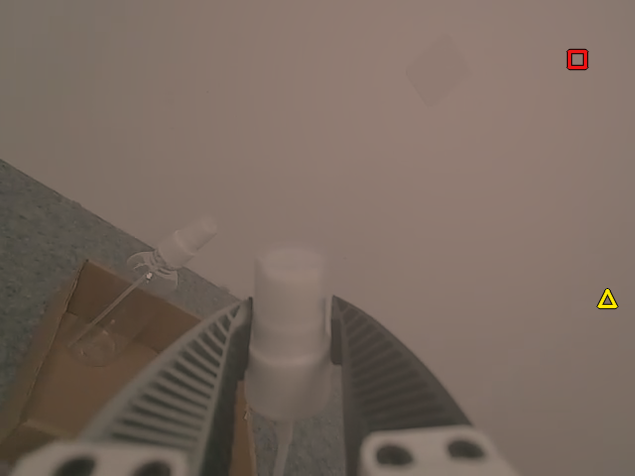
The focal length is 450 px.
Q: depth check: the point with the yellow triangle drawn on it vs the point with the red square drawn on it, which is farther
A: The point with the yellow triangle drawn on it
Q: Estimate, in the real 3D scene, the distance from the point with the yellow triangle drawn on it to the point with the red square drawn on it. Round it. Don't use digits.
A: Forty-four centimetres
